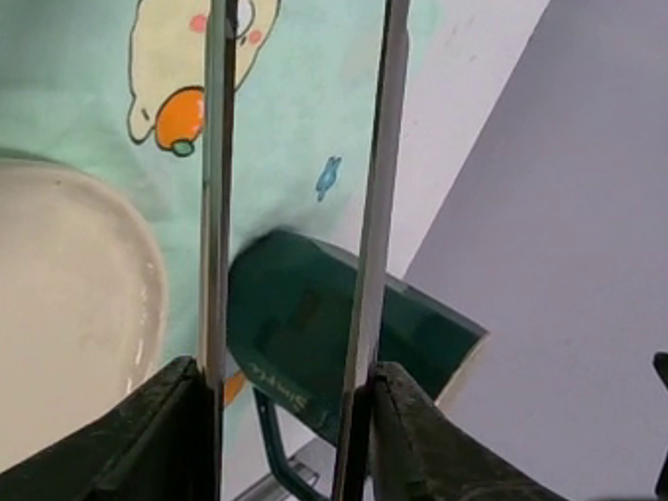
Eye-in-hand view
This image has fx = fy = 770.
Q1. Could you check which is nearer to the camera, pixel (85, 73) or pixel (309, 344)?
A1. pixel (85, 73)

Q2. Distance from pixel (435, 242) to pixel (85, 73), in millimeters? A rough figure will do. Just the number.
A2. 543

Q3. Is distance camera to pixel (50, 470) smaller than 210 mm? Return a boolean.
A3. True

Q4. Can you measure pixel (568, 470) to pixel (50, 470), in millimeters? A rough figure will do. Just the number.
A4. 690

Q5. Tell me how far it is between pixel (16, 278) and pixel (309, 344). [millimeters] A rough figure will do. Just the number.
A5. 146

